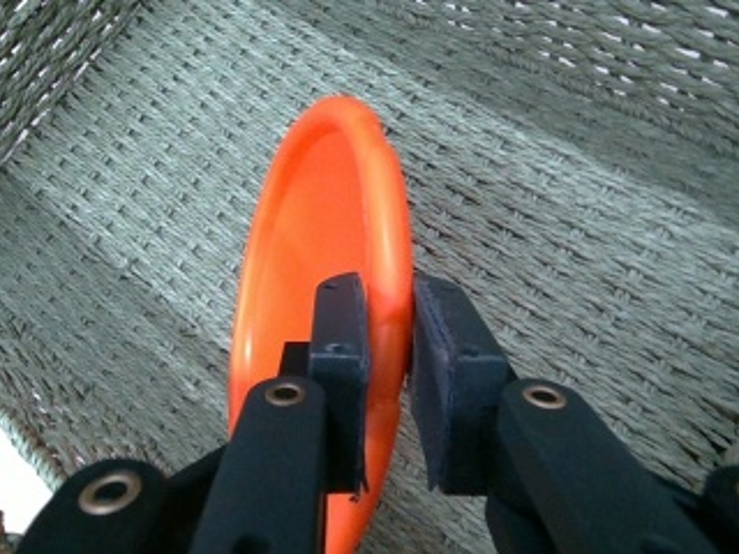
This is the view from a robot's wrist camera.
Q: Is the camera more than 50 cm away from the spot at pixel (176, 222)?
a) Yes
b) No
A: b
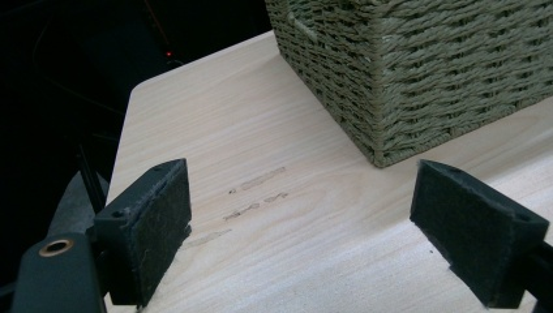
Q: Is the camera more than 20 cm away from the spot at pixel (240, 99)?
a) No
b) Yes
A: b
